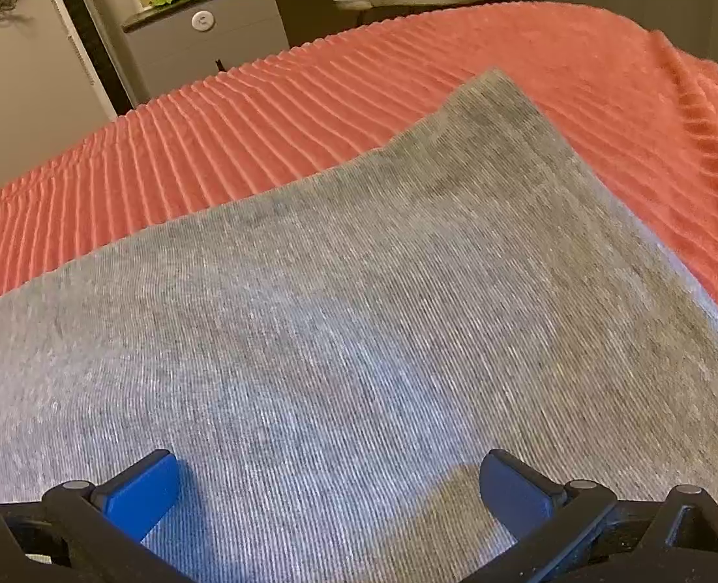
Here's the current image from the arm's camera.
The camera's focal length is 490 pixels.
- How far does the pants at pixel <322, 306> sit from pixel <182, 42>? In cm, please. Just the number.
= 117.8
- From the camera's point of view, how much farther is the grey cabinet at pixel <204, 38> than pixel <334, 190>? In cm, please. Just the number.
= 86.5
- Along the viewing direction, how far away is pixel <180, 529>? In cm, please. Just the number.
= 12.6
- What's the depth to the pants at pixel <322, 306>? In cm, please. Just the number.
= 17.0
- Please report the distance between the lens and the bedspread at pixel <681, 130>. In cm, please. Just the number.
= 22.1
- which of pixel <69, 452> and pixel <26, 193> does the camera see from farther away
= pixel <26, 193>
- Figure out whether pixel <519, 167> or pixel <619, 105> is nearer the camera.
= pixel <519, 167>
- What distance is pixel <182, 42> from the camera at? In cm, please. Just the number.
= 106.6
